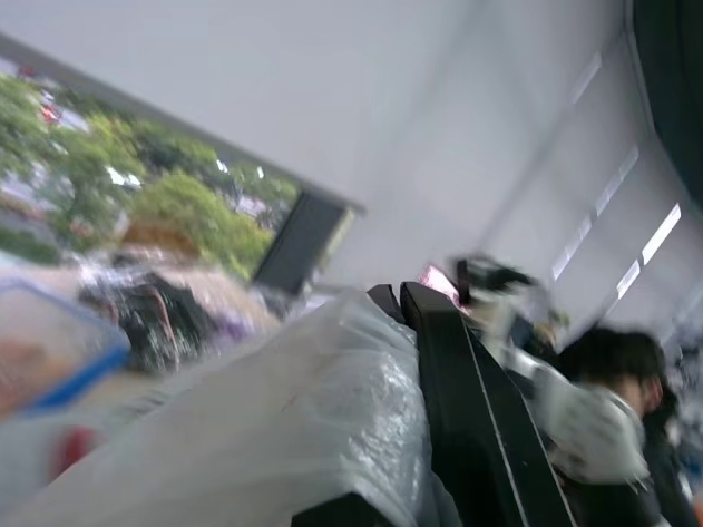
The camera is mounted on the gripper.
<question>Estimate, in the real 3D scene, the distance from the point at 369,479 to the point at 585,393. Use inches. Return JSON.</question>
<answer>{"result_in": 14.5}</answer>
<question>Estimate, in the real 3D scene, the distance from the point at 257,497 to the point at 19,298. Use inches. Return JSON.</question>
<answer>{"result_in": 17.4}</answer>
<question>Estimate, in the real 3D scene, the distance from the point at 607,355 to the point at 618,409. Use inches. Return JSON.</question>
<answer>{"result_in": 26.5}</answer>
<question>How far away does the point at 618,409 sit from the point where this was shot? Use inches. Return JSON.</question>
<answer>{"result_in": 13.9}</answer>
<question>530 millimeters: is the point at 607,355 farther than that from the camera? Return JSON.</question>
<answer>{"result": true}</answer>
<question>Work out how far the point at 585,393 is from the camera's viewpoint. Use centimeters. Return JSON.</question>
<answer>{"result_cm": 36.8}</answer>
